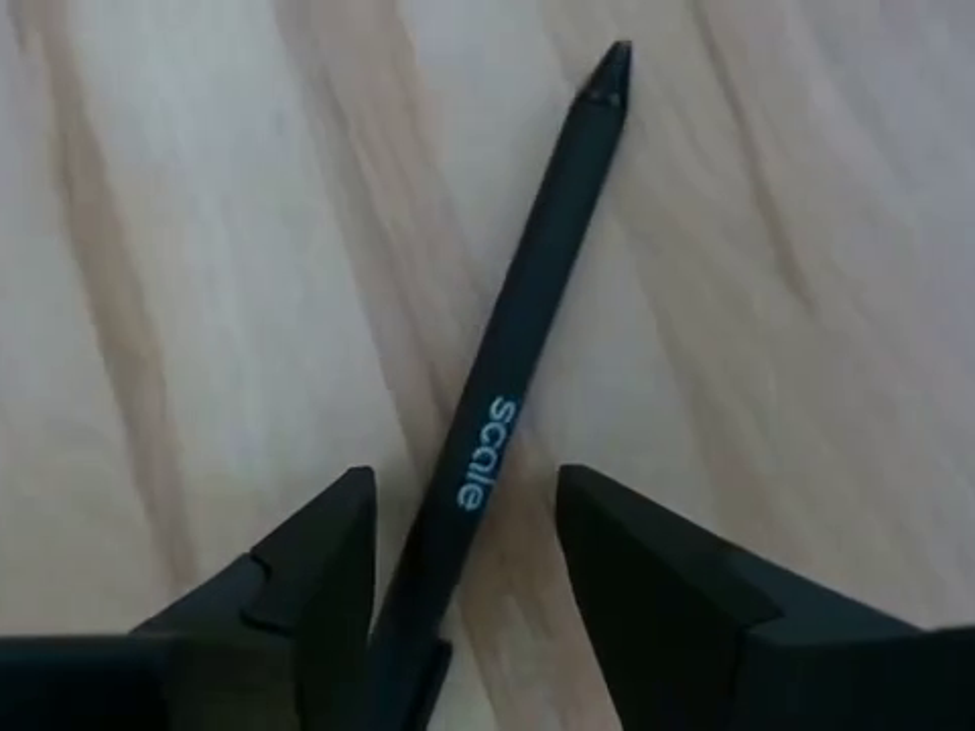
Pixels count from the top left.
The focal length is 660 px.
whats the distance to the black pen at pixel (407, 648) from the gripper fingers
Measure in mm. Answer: 29 millimetres
